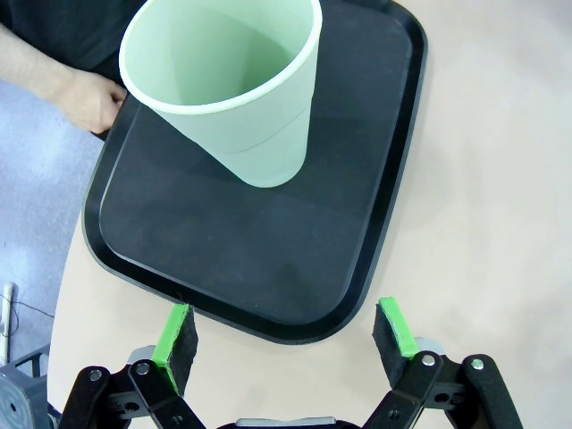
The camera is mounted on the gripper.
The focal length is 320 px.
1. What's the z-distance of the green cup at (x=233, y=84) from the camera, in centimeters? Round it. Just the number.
21
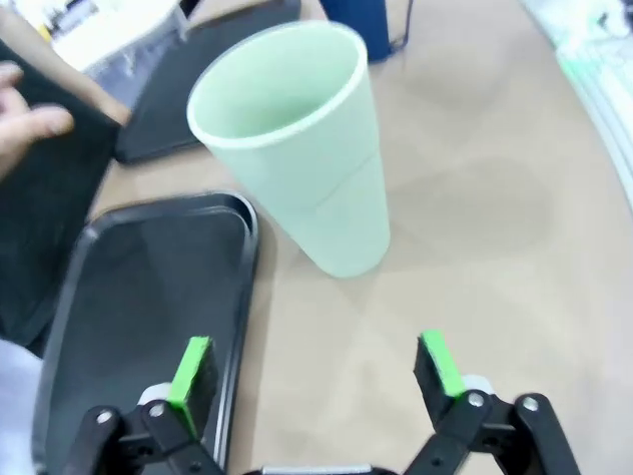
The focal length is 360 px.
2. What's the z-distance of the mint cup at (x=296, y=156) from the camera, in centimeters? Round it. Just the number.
14
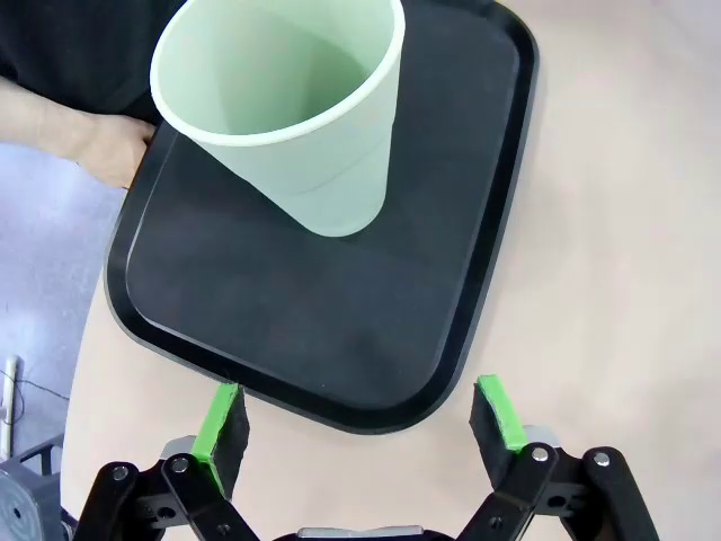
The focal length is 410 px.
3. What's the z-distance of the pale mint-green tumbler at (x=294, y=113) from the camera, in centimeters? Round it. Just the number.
21
